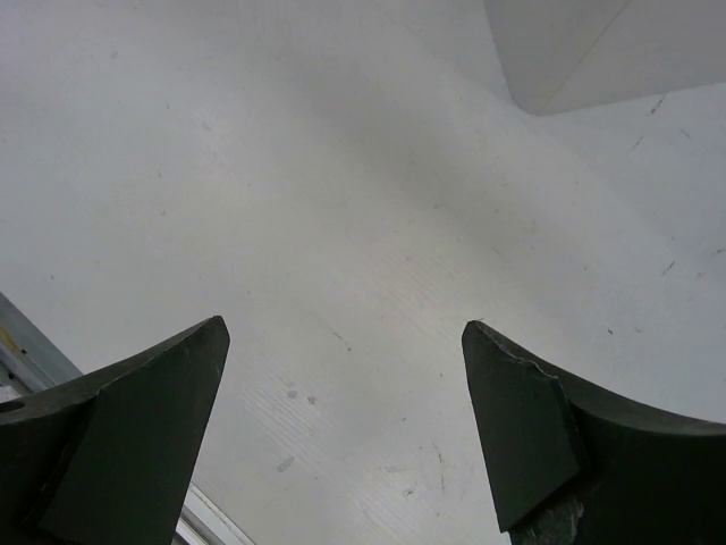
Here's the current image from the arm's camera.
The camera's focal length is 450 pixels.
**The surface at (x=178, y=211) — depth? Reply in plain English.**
Roughly 35.5 cm from the viewpoint.

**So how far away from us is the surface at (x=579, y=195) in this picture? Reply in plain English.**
The depth is 35.0 cm.

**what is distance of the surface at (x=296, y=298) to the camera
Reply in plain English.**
34.7 cm, roughly.

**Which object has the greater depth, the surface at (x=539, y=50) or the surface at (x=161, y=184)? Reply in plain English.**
The surface at (x=161, y=184).

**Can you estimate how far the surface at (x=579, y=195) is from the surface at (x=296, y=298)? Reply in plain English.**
Somewhere around 23.7 cm.

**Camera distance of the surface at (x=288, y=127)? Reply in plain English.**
It's about 36.0 cm away.

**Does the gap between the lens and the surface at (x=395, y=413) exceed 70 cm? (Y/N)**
N

